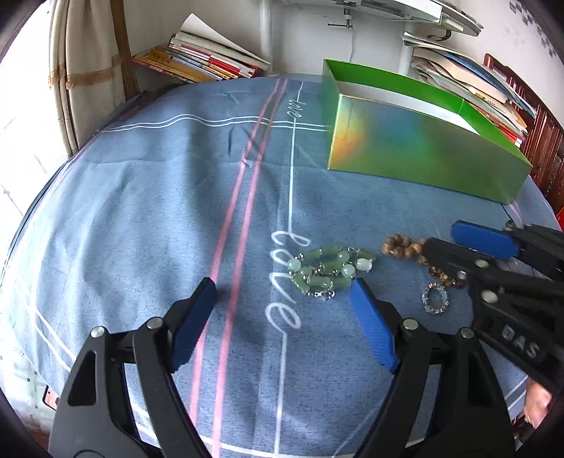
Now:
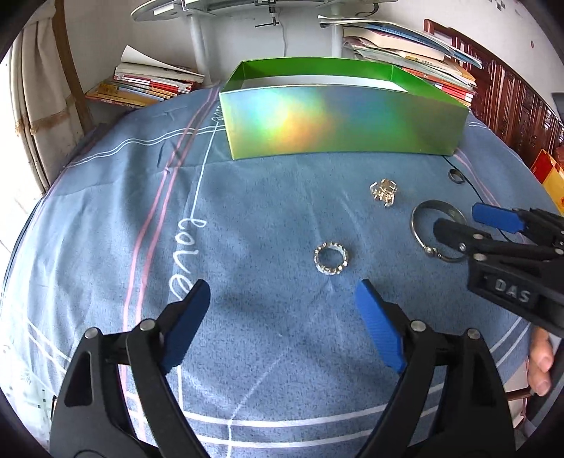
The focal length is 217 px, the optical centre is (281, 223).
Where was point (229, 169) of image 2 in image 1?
[323, 179]
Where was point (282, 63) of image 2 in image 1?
[364, 71]
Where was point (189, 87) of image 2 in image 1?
[251, 72]
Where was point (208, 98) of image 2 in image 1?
[275, 88]
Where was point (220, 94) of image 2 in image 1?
[340, 96]
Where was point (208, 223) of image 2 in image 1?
[312, 243]
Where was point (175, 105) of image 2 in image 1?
[236, 88]
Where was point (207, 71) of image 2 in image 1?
[271, 59]
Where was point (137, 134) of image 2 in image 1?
[194, 110]
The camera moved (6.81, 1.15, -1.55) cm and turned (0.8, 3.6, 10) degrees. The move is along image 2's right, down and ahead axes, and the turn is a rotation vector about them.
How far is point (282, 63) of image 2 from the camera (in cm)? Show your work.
In image 1: (364, 71)
Lens distortion: too large to triangulate
Depth by eye: about 27.8 cm
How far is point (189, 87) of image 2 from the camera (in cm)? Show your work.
In image 1: (251, 72)
Lens distortion: too large to triangulate
Depth by eye: about 38.5 cm
